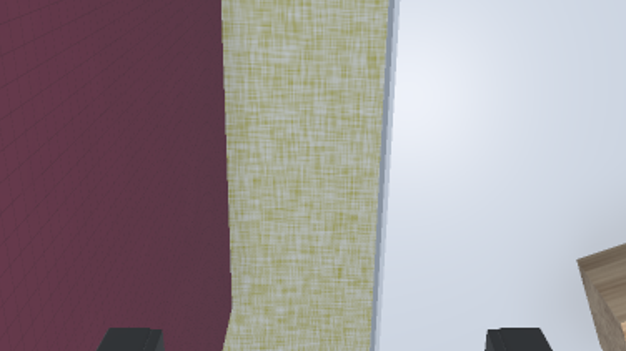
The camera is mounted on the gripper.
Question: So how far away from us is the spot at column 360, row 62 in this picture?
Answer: Roughly 1078 mm from the viewpoint.

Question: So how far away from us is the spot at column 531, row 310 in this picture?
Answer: Maybe 336 mm.

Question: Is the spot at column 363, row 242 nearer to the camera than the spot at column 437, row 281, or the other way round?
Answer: The closer one is the spot at column 437, row 281.

